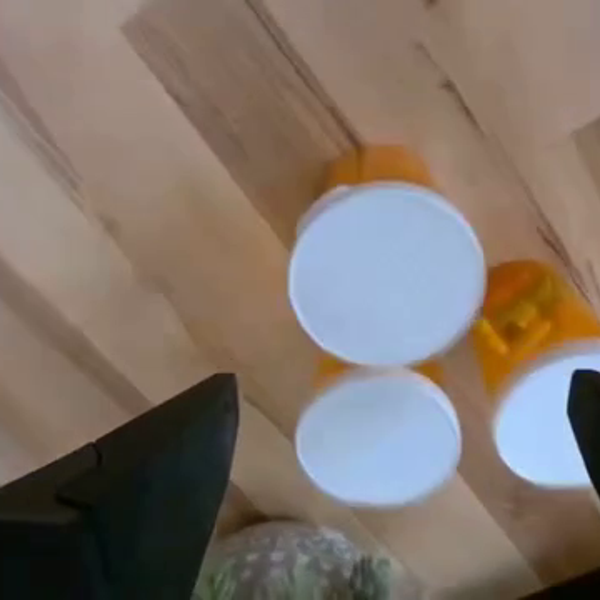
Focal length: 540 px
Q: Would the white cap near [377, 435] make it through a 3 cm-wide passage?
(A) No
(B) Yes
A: A
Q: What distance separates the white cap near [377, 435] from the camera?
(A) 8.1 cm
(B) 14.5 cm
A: B
